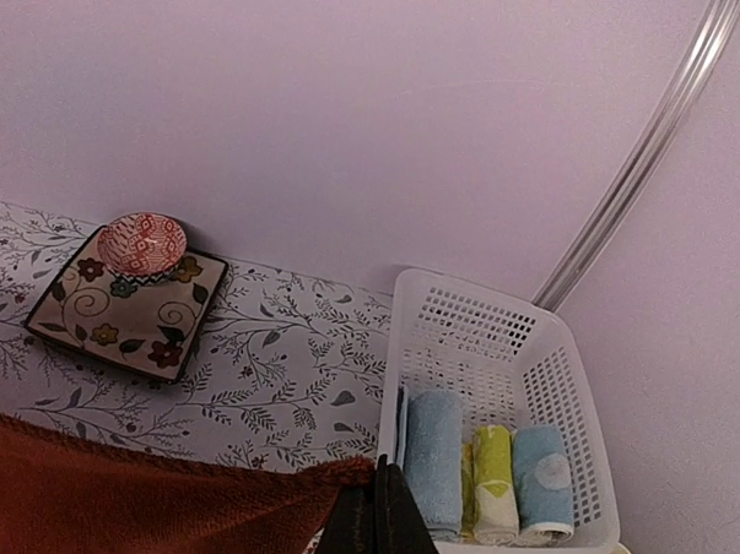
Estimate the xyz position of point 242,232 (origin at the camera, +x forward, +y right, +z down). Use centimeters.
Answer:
(56.0, -17.7, -6.2)

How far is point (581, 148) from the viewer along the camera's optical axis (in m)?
0.48

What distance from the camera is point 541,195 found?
0.53 meters

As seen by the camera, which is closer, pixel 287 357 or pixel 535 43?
pixel 535 43

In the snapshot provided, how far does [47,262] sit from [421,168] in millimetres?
524

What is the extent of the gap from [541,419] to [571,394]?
0.174 ft

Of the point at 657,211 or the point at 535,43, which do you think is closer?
the point at 535,43

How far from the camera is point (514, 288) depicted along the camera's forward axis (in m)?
0.64

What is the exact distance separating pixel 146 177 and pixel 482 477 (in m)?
0.55

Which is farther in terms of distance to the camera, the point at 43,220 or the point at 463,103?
the point at 43,220

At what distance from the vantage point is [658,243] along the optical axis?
1.472ft

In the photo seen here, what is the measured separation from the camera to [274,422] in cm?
42.5

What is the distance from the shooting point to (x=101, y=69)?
1.290 feet

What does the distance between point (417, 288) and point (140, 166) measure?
40.3cm

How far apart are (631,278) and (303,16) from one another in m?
0.52

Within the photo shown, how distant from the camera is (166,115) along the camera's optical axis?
1.453 feet

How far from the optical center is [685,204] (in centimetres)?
41.0

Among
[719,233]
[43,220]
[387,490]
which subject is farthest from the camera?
[43,220]

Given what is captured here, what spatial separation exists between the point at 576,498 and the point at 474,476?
0.406 feet

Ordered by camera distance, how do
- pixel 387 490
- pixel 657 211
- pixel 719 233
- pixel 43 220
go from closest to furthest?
pixel 387 490 → pixel 719 233 → pixel 657 211 → pixel 43 220

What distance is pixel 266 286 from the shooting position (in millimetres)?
572

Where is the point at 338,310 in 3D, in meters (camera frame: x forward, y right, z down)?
(0.582, -0.044, 0.047)

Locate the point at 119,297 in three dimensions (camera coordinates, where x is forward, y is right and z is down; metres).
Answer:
(0.457, -0.312, 0.027)
